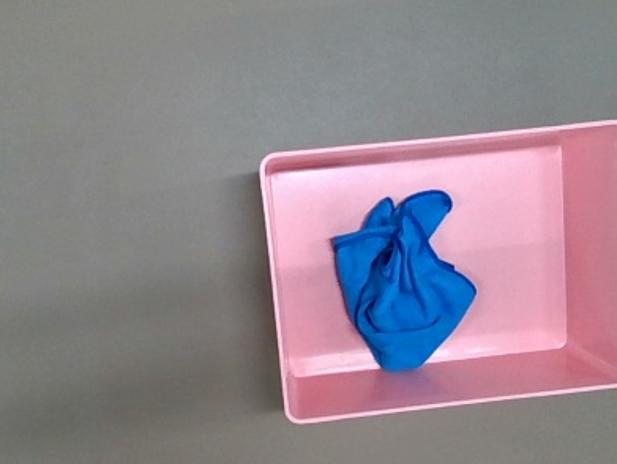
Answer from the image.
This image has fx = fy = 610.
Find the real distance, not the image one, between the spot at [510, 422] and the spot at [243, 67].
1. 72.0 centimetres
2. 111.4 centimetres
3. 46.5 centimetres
3.
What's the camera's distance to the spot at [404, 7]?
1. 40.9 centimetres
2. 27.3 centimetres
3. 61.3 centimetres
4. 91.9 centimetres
3.
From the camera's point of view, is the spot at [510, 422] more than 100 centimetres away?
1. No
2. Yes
1.
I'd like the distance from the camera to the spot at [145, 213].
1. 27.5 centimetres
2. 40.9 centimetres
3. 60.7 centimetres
3.
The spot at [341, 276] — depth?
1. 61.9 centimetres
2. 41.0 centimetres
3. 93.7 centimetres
1.
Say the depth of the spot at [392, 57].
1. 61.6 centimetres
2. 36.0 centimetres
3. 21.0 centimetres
1.
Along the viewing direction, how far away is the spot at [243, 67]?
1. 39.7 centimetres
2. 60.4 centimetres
2.
